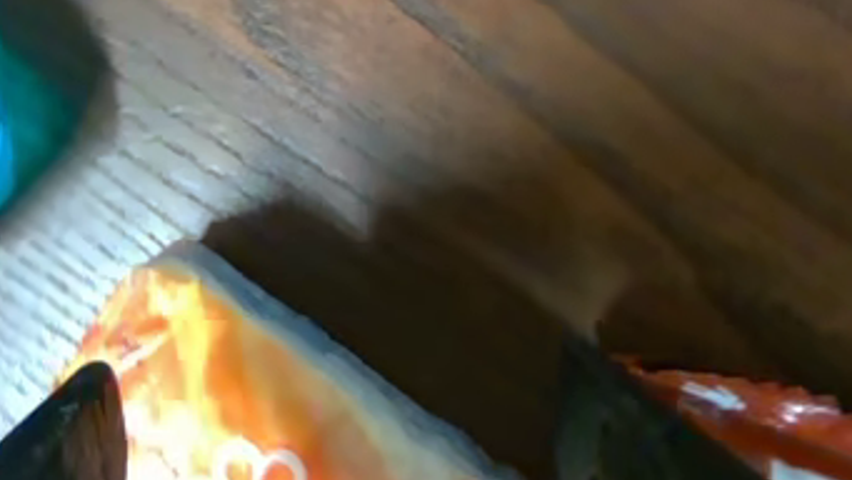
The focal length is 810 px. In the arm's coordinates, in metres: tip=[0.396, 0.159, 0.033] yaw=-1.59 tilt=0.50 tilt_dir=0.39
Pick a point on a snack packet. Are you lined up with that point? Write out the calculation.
Snack packet: at (303, 478)
Where the gripper would land: (332, 395)
Offset right in the image ≈ -0.003 m
Offset up in the image ≈ -0.010 m
Image right, in the arm's axes = (cos(yaw), sin(yaw)) = (cos(-1.59), sin(-1.59)) = (-0.019, -1.000)
Image up, in the arm's axes = (-sin(yaw), cos(yaw)) = (1.000, -0.019)
Move = offset right · image right + offset up · image up = -0.003 · (-0.019, -1.000) + (-0.010) · (1.000, -0.019) = (-0.010, 0.003) m
New position = tip + move = (0.396, 0.159) + (-0.010, 0.003) = (0.386, 0.162) m
Distance to move = √((-0.010)² + 0.003²) = 0.010 m
Lined up (within 0.02 m)? 0.010 < 0.02, so yes
